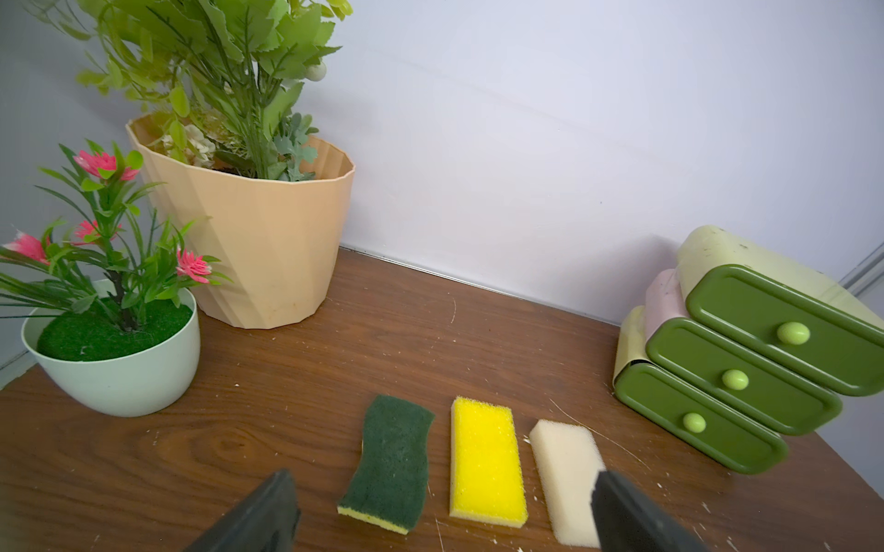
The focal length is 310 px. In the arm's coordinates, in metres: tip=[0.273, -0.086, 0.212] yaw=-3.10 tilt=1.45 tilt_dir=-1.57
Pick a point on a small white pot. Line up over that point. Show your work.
Small white pot: pixel (130, 386)
Going straight down, the gripper lands: below the image
Gap right in the image ≈ -0.202 m
Gap up in the image ≈ 0.114 m
Image right, in the arm's axes = (cos(yaw), sin(yaw)) = (cos(-3.10), sin(-3.10)) = (-0.999, -0.042)
Image up, in the arm's axes = (-sin(yaw), cos(yaw)) = (0.042, -0.999)
Move = gap right × image right + gap up × image up = -0.202 × (-0.999, -0.042) + 0.114 × (0.042, -0.999) = (0.207, -0.105) m
New position = tip + move = (0.273, -0.086) + (0.207, -0.105) = (0.480, -0.191) m
Length of the move = √(0.207² + (-0.105)²) = 0.232 m
Lined up to begin with (within 0.02 m)? 0.232 ≥ 0.02, so no
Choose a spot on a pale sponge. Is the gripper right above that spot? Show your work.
Pale sponge: pixel (563, 445)
Going straight down, the gripper lands: below the image
Gap right in the image ≈ 0.196 m
Gap up in the image ≈ 0.148 m
Image right, in the arm's axes = (cos(yaw), sin(yaw)) = (cos(-3.10), sin(-3.10)) = (-0.999, -0.042)
Image up, in the arm's axes = (-sin(yaw), cos(yaw)) = (0.042, -0.999)
Move = gap right × image right + gap up × image up = 0.196 × (-0.999, -0.042) + 0.148 × (0.042, -0.999) = (-0.190, -0.156) m
New position = tip + move = (0.273, -0.086) + (-0.190, -0.156) = (0.083, -0.242) m
Length of the move = √((-0.190)² + (-0.156)²) = 0.246 m
Lined up (within 0.02 m)? 0.246 ≥ 0.02, so no
